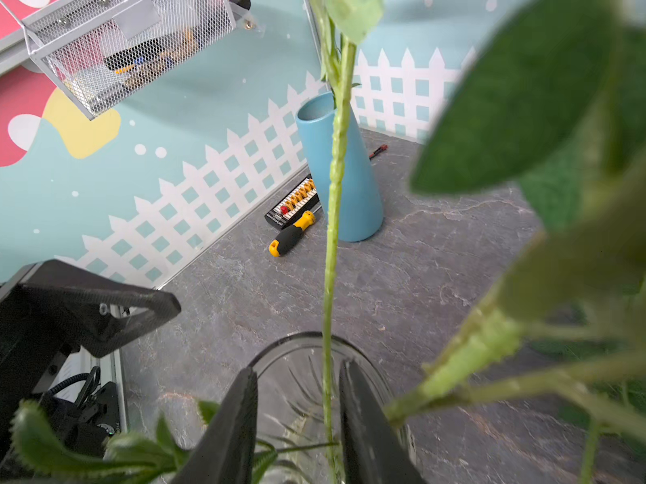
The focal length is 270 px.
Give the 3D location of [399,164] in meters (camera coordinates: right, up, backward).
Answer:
(0.153, 0.149, -0.574)

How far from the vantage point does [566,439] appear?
27.7 centimetres

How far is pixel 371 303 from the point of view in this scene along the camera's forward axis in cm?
40.6

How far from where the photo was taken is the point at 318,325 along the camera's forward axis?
408mm

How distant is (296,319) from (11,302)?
0.333m

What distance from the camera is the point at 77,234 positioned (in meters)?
0.485

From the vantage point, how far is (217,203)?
648 mm

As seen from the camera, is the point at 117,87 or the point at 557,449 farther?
the point at 117,87

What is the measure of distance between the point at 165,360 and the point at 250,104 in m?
0.519

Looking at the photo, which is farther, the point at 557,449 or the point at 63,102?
the point at 63,102

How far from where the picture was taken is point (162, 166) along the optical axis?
20.99 inches

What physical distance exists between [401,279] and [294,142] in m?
0.465

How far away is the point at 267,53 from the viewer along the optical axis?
57.5 centimetres

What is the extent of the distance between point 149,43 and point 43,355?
0.382 m

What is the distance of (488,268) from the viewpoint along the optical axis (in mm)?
392

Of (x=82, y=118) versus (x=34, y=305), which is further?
(x=82, y=118)

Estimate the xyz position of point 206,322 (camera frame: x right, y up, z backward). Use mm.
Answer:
(-210, -134, -469)

